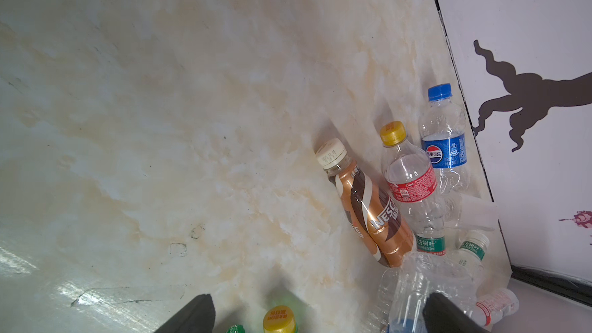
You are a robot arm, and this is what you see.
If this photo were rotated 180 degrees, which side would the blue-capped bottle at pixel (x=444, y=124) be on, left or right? Left.
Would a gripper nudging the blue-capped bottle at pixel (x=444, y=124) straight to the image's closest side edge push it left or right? Right.
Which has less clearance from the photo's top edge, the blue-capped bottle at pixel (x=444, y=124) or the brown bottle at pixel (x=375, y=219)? The blue-capped bottle.
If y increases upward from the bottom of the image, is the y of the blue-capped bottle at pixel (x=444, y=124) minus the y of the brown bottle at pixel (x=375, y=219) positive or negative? Positive.
